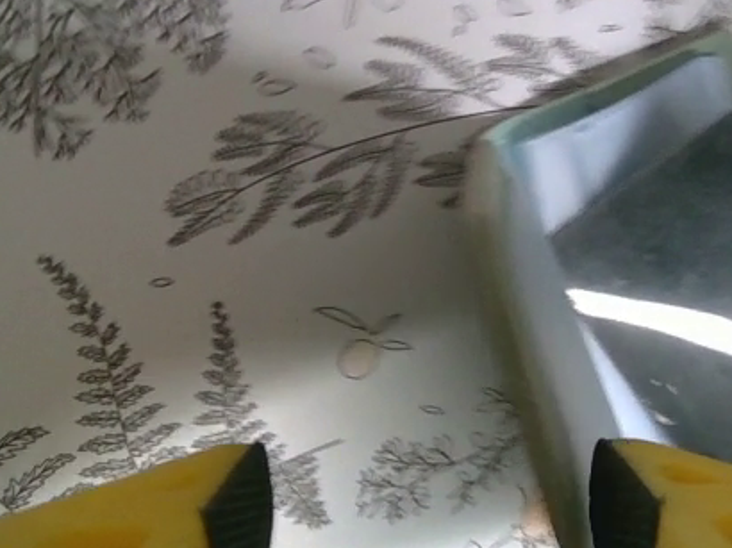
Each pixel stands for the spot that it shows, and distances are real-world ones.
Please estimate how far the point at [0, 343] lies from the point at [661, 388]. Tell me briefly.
Roughly 0.132 m in a straight line.
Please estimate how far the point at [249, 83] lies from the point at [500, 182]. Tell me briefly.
Roughly 0.057 m in a straight line.
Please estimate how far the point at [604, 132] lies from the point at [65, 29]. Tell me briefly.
Roughly 0.112 m in a straight line.
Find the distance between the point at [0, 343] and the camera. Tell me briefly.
Approximately 0.111 m.
